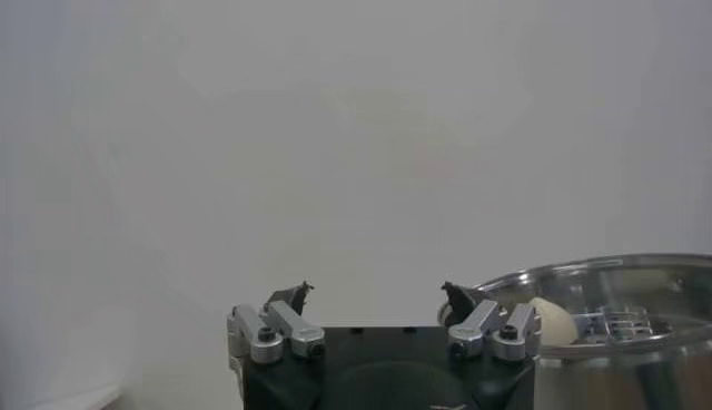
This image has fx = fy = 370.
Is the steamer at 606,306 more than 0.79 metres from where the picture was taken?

No

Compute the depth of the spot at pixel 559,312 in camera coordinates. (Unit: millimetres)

449

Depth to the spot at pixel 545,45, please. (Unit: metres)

0.652

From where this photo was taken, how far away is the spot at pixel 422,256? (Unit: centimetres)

67.9

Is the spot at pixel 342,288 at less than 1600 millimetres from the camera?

Yes

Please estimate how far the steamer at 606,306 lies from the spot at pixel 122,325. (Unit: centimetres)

81.3

